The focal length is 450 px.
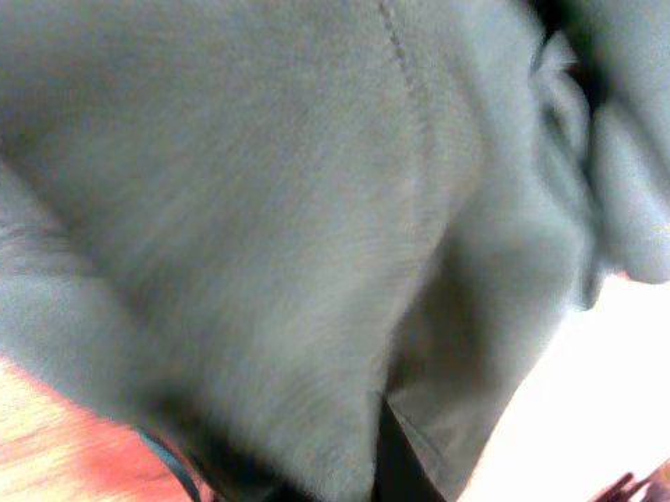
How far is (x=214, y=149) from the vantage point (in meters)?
0.105

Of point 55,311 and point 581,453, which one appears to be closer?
point 55,311

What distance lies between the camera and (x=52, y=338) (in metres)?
0.097

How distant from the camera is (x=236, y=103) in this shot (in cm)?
10.5

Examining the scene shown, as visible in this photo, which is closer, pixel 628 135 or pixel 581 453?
pixel 628 135

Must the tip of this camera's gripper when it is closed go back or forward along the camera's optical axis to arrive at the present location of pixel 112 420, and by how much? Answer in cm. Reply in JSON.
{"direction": "forward", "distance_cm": 1.7}

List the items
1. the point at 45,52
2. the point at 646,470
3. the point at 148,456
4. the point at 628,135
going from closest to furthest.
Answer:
the point at 45,52 → the point at 148,456 → the point at 628,135 → the point at 646,470

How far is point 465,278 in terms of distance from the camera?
0.573 ft

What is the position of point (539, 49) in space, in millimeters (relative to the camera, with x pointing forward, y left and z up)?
(159, -74, 73)

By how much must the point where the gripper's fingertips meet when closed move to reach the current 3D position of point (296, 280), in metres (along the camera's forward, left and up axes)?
(0.028, 0.015, 0.026)

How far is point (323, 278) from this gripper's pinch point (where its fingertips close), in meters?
0.042

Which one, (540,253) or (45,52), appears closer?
(45,52)

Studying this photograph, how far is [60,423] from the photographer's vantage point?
112 mm

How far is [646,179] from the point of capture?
0.186 meters

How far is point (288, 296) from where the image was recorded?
122 mm

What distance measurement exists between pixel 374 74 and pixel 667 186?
0.481 ft

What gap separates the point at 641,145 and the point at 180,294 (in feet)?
0.600

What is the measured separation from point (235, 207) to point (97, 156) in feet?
0.102

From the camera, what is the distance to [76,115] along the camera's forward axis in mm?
88

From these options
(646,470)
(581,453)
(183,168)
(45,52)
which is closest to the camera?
(45,52)

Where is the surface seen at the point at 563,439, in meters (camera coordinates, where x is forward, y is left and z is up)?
(0.324, -0.169, -0.140)

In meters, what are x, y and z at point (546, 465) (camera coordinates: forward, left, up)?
(0.321, -0.156, -0.158)

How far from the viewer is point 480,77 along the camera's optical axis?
0.147 meters

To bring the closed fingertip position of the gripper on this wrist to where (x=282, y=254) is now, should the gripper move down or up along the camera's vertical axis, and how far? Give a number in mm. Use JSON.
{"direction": "up", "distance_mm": 33}
